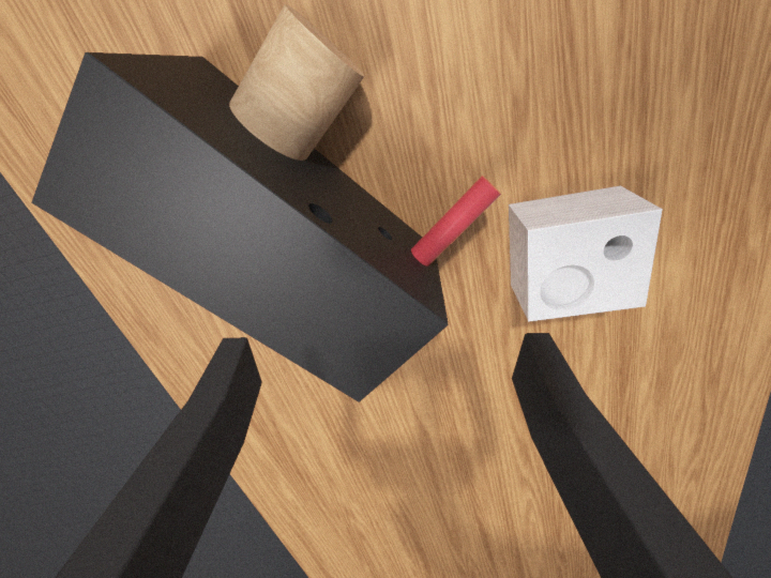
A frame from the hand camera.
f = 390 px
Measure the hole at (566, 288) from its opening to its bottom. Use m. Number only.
0.006
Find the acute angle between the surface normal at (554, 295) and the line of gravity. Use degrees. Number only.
0
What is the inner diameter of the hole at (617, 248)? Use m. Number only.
0.016
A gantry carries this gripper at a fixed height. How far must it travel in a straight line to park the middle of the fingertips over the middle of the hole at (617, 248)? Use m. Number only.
0.129
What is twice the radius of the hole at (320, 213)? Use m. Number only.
0.013
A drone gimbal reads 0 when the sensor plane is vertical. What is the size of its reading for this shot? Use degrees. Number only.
60
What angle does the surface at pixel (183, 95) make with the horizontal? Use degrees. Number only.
90
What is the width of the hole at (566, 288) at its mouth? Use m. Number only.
0.032
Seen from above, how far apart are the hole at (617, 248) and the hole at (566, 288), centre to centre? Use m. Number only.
0.035
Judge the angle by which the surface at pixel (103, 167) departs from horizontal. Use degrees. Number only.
0
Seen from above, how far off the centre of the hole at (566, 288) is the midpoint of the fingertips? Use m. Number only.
0.112
